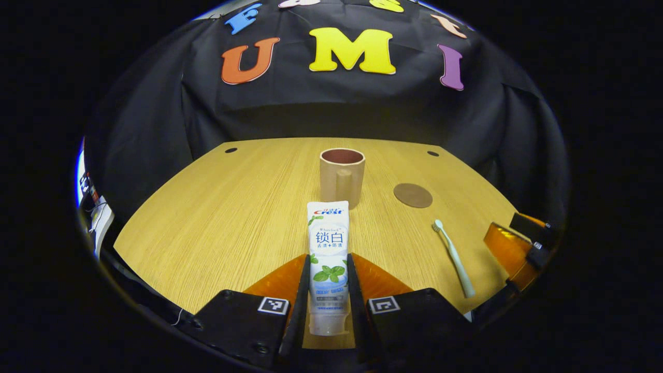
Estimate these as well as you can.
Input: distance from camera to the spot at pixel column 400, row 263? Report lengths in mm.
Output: 184
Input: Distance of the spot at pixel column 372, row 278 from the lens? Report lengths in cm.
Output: 10.0
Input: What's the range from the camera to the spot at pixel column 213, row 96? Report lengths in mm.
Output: 498
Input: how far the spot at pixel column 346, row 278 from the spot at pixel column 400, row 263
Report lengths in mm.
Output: 109
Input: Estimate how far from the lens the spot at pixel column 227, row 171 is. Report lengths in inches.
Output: 15.5
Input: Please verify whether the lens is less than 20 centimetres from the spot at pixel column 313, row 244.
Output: Yes
